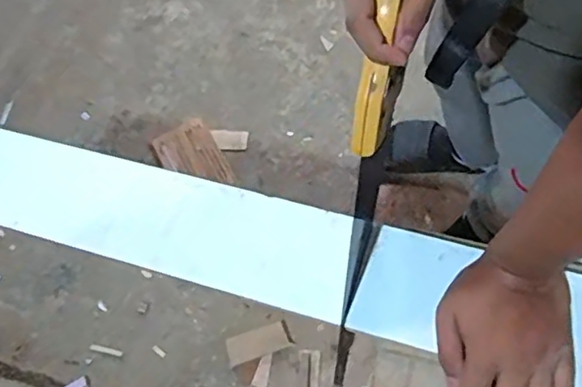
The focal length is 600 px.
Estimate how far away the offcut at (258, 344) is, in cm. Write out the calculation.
Opposite edges: (227, 353), (288, 331)
Real size ≈ 12.9 cm
Size in the image = sqrt((288 - 227)^2 + (353 - 331)^2) = 65 px
Distance from the camera = focal length * real size / size in the image = 600 * 12.9 / 65 = 119.1 cm
